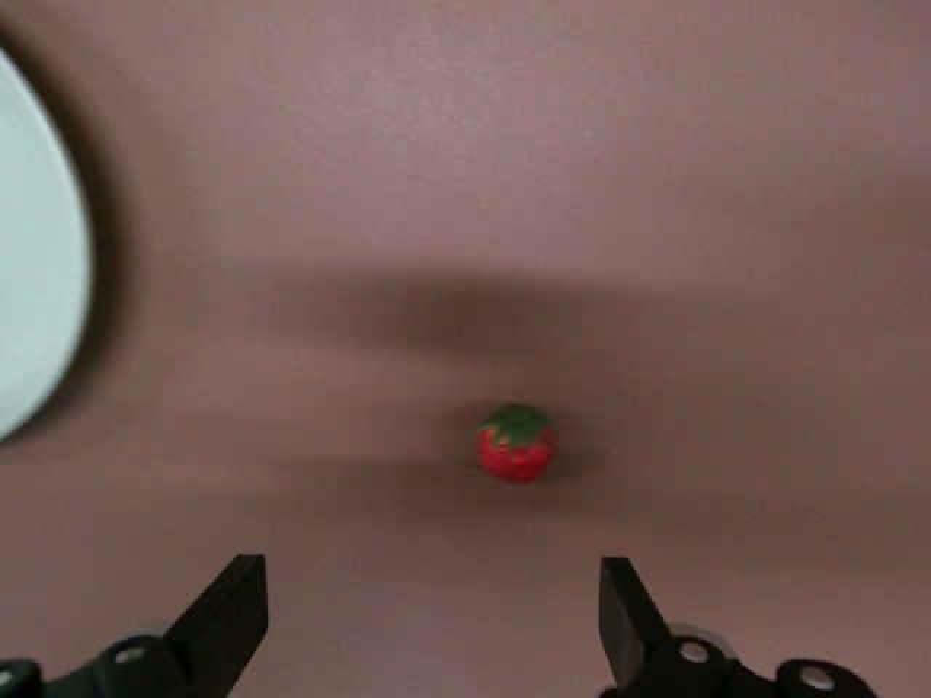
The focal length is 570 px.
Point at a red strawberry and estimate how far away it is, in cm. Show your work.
Pixel: (515, 436)
Endpoints: (516, 404), (516, 482)
Size in pixels = 482 - 404 = 78 px
True size: about 3.3 cm
Distance = focal length * true size / size in pixels = 570 * 3.3 / 78 = 24.1 cm
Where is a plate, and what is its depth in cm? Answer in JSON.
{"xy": [47, 262], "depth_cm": 22.0}
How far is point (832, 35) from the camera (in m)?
0.212
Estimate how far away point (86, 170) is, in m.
0.219
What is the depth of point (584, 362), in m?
0.245
